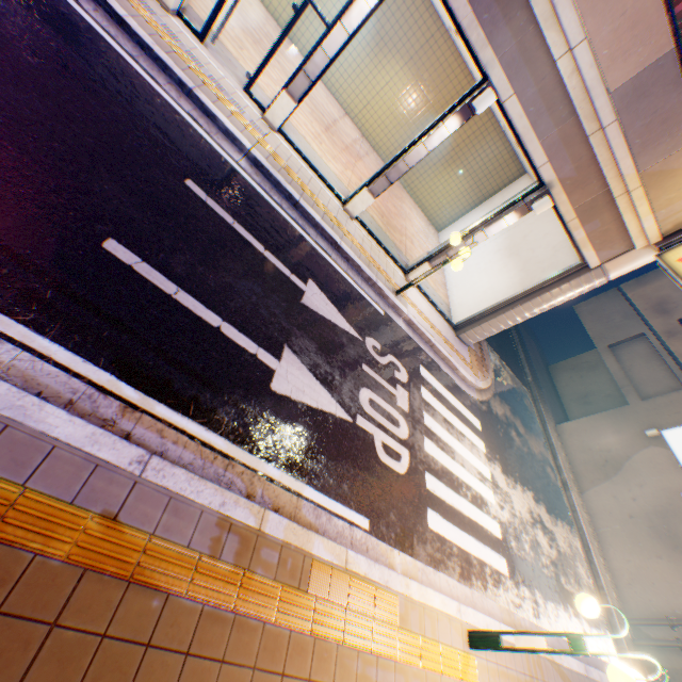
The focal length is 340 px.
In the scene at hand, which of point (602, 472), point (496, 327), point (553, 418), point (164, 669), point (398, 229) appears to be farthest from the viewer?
point (553, 418)

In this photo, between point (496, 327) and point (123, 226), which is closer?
point (123, 226)

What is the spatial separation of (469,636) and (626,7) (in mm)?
11039

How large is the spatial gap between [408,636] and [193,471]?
3.66 metres

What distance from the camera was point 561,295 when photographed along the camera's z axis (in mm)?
10320

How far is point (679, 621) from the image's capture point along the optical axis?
435 inches

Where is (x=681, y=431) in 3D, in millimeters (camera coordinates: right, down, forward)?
(13963, 3693, 13984)

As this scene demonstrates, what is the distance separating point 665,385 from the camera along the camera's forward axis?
15.8 meters

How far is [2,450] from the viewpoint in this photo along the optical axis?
2.51m

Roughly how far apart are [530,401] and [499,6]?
15569 mm

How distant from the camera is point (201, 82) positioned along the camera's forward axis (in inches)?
271

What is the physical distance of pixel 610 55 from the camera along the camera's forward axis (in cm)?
652

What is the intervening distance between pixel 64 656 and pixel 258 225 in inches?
239

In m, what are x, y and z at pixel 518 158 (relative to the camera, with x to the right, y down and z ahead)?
(7.09, -7.31, 13.63)

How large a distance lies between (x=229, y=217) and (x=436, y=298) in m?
8.28

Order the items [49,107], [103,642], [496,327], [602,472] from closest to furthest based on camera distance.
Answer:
[103,642]
[49,107]
[496,327]
[602,472]

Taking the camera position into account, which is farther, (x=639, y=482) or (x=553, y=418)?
(x=553, y=418)

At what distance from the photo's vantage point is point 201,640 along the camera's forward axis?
2.89m

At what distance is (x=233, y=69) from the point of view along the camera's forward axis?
8258mm

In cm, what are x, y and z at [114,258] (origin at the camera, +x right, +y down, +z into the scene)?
(-270, -98, 406)

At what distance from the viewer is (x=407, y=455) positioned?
6.82 metres

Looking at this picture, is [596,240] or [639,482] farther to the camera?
[639,482]

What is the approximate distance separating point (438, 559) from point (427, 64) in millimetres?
15883
